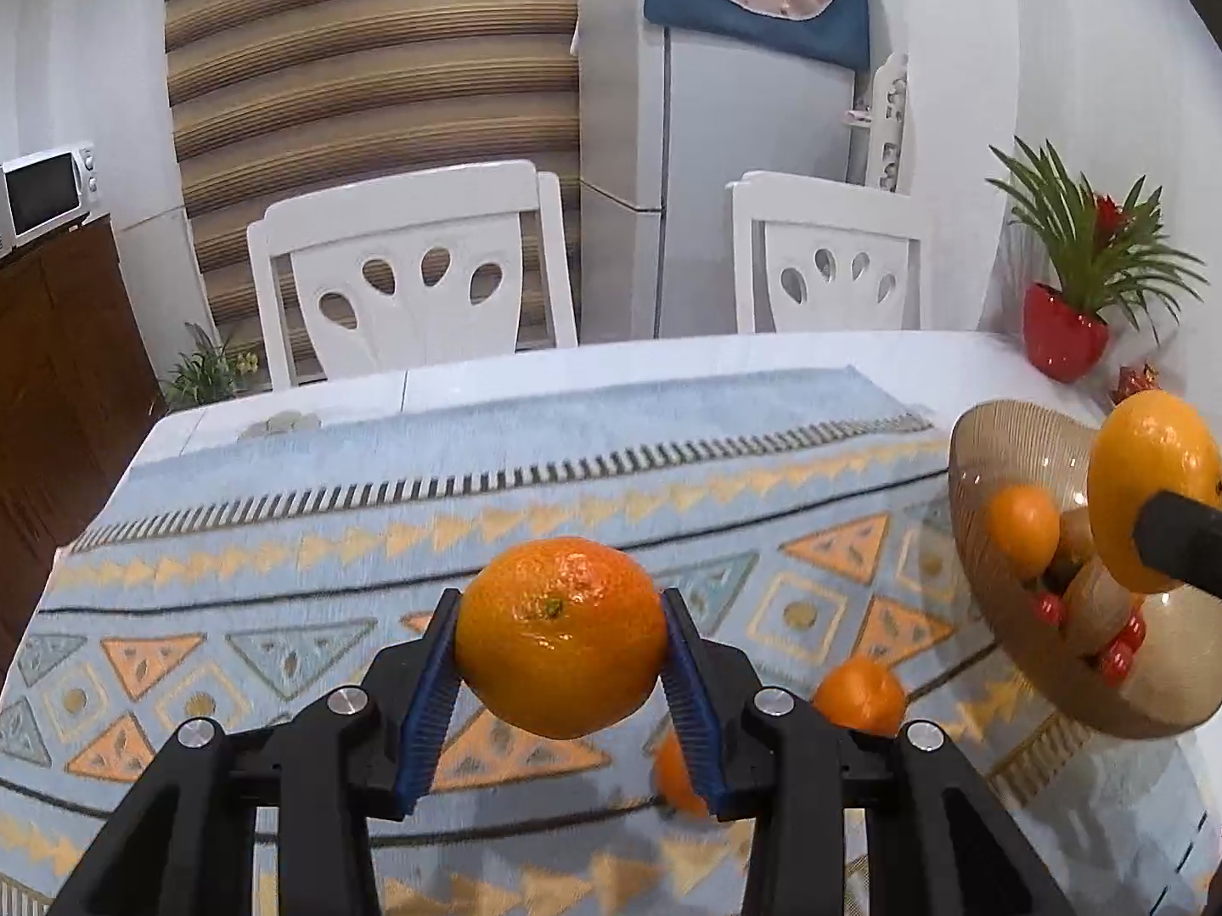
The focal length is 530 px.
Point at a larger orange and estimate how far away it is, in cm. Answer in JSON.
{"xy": [560, 632], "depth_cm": 9.4}
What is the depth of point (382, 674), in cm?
8.7
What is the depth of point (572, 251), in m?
1.587
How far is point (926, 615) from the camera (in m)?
0.228
